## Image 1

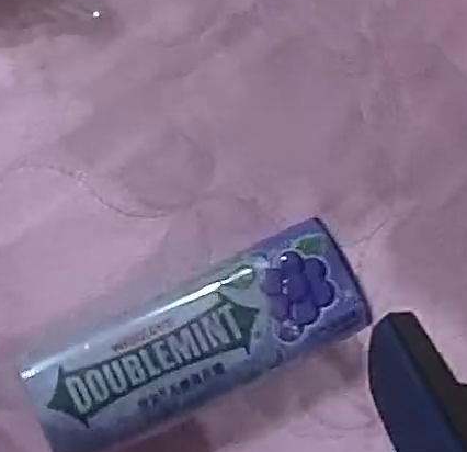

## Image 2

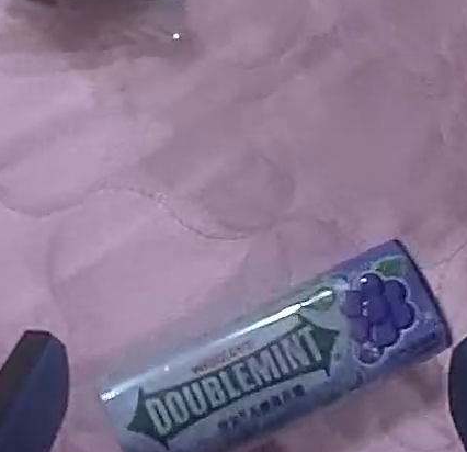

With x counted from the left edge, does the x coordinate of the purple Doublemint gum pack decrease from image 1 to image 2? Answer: no
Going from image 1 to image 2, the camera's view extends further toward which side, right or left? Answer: left
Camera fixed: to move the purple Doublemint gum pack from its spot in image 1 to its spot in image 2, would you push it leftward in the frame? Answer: no
